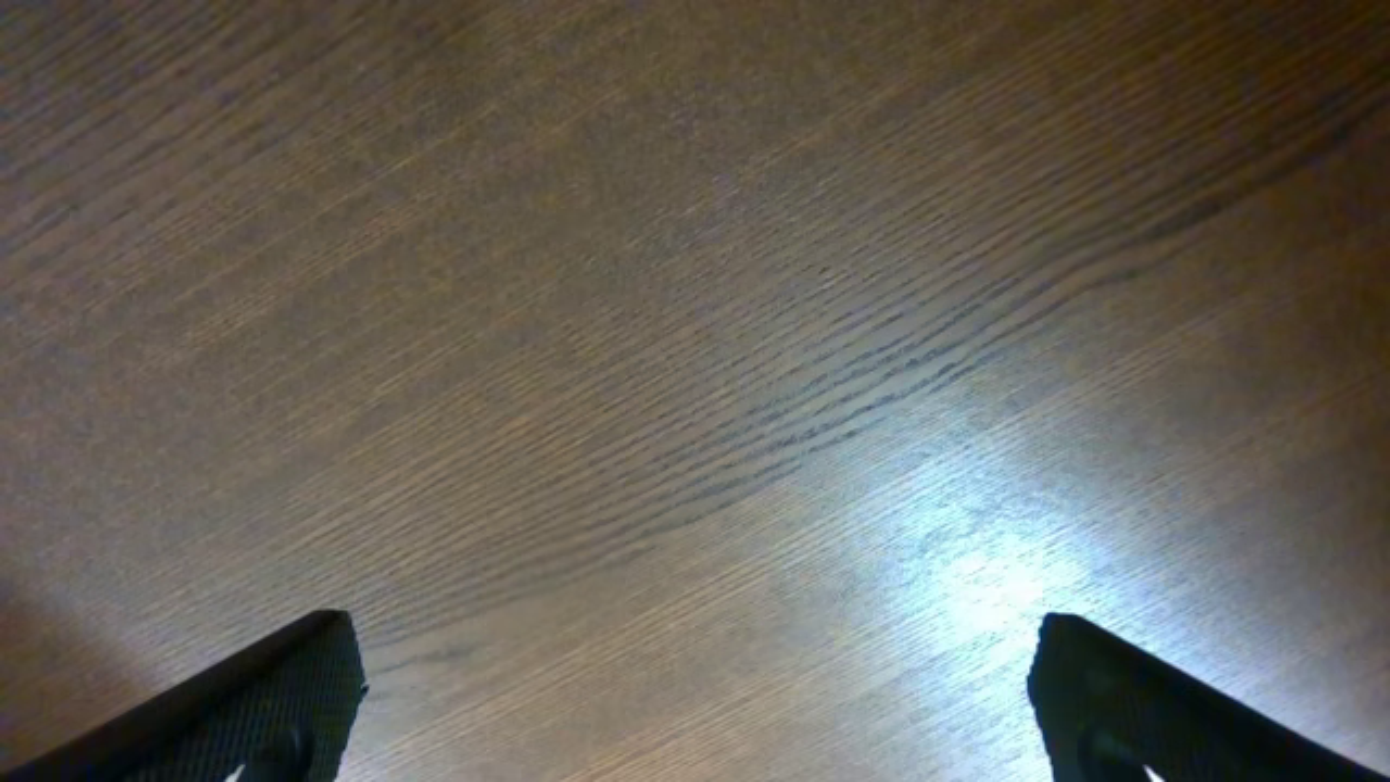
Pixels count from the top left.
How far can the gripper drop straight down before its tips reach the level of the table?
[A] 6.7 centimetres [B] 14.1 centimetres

[B]

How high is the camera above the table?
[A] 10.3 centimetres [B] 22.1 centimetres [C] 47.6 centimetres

[B]

